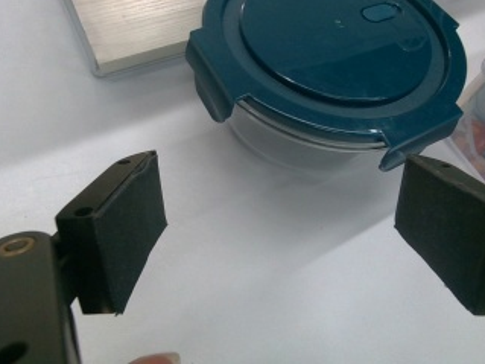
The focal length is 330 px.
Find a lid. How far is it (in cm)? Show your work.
Pixel: (347, 66)
Opposite edges: (196, 83), (462, 83)
Size in the image = 462 - 196 = 266 px
Physical size ≈ 14.0 cm
Depth = focal length · physical size / size in the image = 330 · 14.0 / 266 = 17.4 cm
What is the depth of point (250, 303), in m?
0.173
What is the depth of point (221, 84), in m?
0.157
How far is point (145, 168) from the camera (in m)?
0.094
